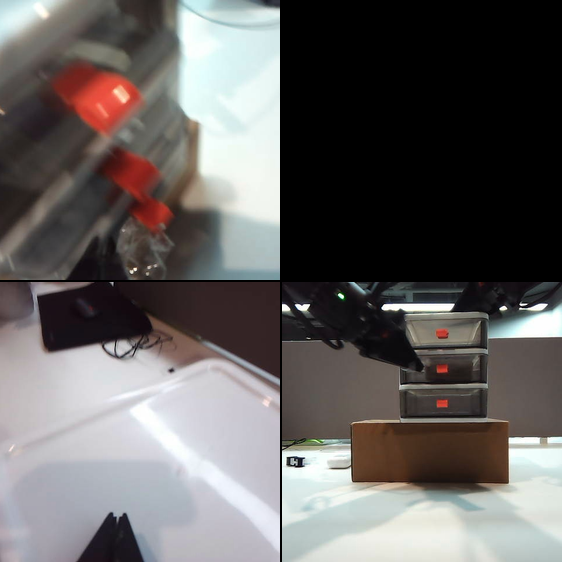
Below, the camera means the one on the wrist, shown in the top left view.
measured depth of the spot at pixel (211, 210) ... 0.273 m
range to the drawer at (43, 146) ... 0.091 m
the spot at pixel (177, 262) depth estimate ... 0.251 m
